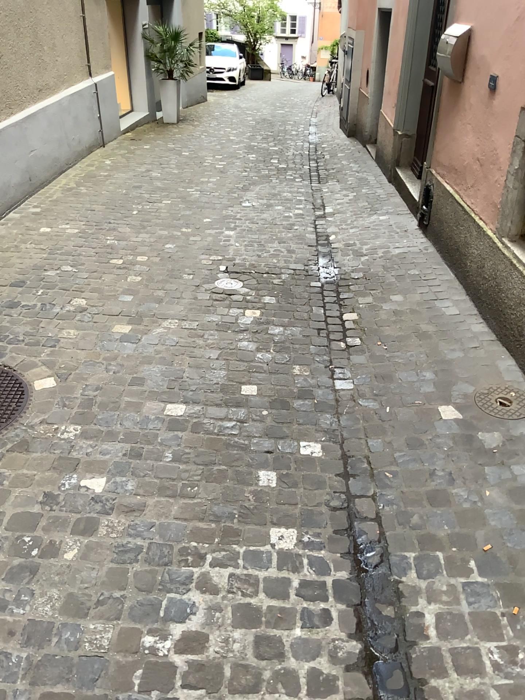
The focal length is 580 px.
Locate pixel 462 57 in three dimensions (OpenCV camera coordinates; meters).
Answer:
(1.30, -1.84, 3.75)

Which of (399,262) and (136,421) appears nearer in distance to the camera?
(136,421)

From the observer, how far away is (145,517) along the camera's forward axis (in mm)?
2045

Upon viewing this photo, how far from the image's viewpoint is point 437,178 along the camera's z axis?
170 inches

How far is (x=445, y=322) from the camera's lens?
10.9 feet

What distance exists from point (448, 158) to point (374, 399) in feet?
7.19

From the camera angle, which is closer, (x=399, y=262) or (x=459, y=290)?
(x=459, y=290)

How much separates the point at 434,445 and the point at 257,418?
0.77m

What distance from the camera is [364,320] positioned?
11.3ft

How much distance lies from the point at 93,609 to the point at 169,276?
8.37 ft

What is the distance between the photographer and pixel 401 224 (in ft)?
16.2

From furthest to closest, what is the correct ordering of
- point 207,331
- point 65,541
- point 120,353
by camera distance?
point 207,331 > point 120,353 > point 65,541

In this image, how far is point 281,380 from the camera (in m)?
2.87

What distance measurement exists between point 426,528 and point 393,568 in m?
0.22

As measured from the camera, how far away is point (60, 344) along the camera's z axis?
307 centimetres

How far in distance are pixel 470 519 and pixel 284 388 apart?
3.49ft

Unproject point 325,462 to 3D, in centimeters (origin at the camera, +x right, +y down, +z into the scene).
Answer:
(26, 48, 235)

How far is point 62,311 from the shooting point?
3412mm

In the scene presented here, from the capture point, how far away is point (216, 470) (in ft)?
7.48

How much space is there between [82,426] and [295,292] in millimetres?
1780

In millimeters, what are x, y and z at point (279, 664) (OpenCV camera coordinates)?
(49, 892, 1605)

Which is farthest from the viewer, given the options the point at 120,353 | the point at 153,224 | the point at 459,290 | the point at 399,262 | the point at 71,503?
the point at 153,224

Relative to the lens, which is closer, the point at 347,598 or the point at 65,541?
the point at 347,598
